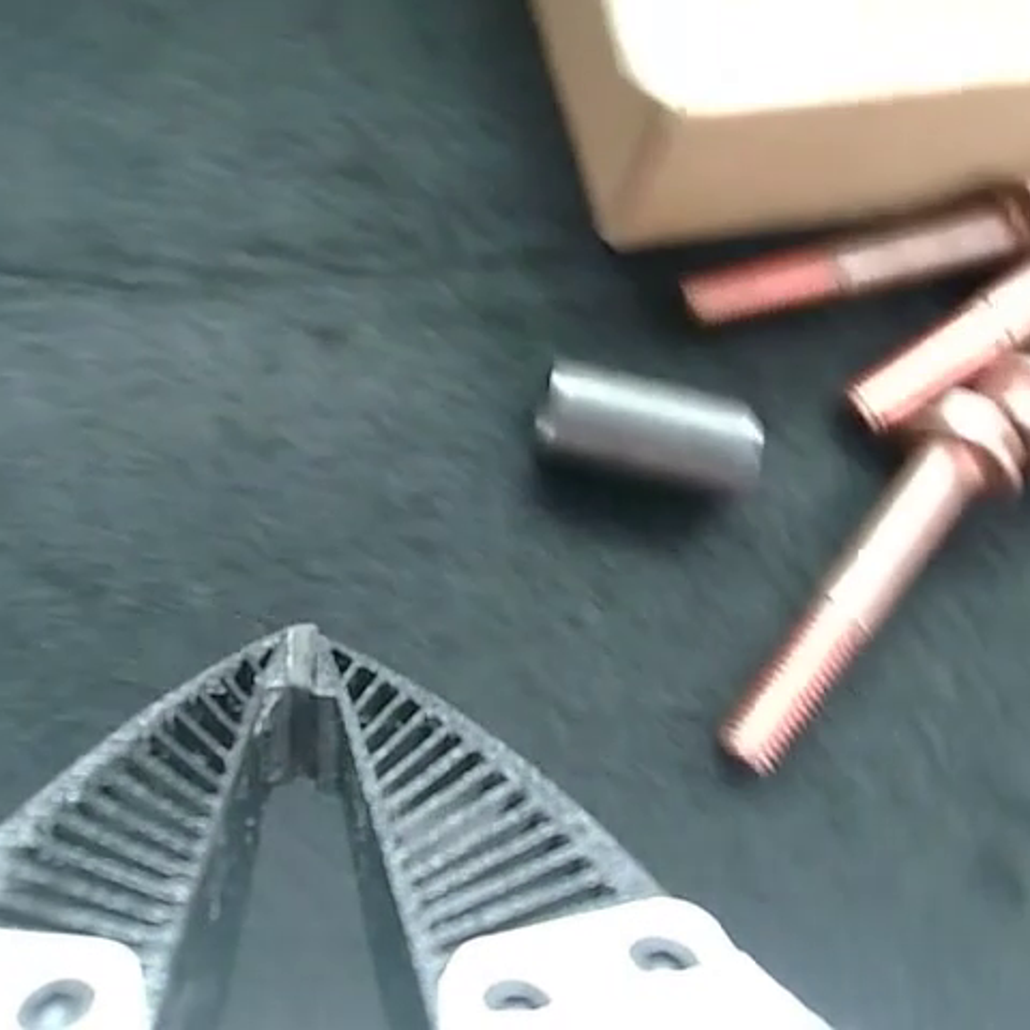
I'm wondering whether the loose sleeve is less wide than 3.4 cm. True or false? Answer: true
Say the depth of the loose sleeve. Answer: The loose sleeve is at a depth of 15.0 cm.
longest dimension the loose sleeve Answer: Physically, the loose sleeve is about 3.6 cm in length.
